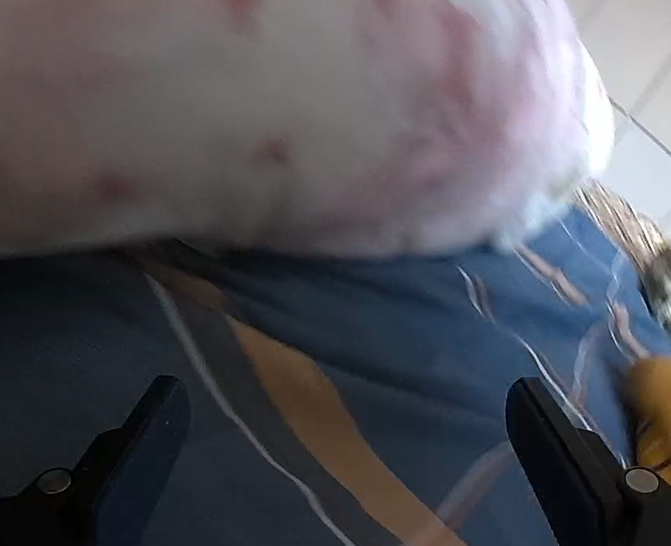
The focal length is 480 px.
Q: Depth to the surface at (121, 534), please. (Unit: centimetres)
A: 6.9 centimeters
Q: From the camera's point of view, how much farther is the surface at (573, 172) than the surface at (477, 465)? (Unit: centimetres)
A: 12.7 centimeters
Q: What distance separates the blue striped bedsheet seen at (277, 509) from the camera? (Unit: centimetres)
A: 16.1 centimeters
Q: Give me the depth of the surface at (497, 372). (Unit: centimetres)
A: 28.5 centimeters
